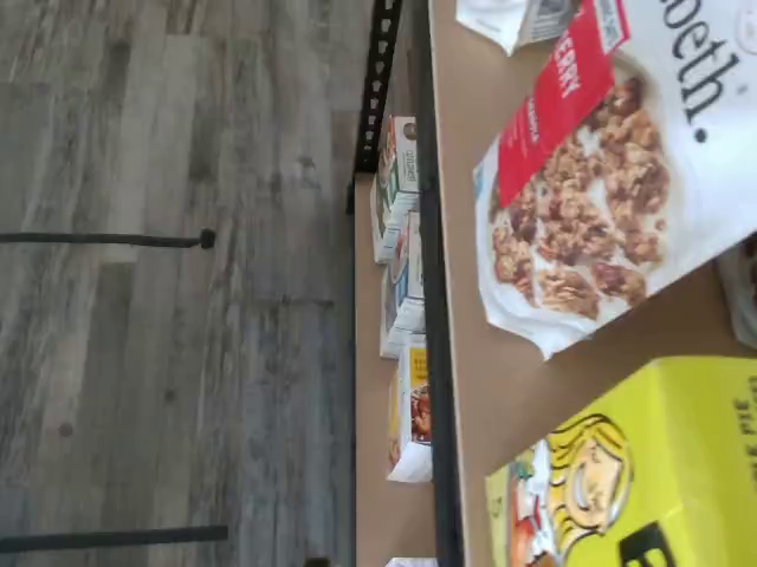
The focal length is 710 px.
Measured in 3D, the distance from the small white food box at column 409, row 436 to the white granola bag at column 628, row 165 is 57.7 centimetres.
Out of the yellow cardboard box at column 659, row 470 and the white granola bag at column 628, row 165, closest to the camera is the yellow cardboard box.
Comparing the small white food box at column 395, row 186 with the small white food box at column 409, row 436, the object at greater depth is the small white food box at column 395, row 186.
